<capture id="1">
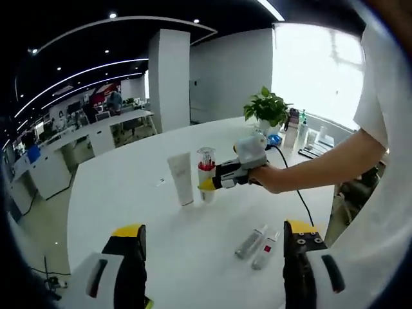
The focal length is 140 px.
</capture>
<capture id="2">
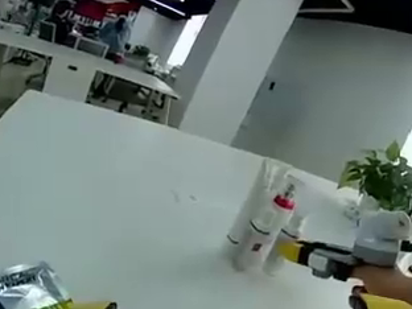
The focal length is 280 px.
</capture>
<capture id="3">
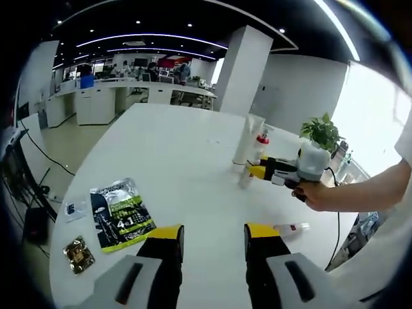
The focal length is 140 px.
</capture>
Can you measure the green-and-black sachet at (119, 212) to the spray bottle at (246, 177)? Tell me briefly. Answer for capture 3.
Close to 31 centimeters.
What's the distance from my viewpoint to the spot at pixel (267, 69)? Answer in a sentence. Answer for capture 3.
The spot at pixel (267, 69) sits about 282 centimeters away.
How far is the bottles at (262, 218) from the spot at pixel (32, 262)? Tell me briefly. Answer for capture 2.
33 centimeters or so.
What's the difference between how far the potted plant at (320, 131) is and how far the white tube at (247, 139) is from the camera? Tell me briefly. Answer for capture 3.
by 38 centimeters
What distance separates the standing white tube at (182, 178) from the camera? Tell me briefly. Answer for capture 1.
Approximately 33 centimeters.
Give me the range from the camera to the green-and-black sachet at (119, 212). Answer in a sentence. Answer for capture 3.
It's roughly 21 centimeters from the lens.
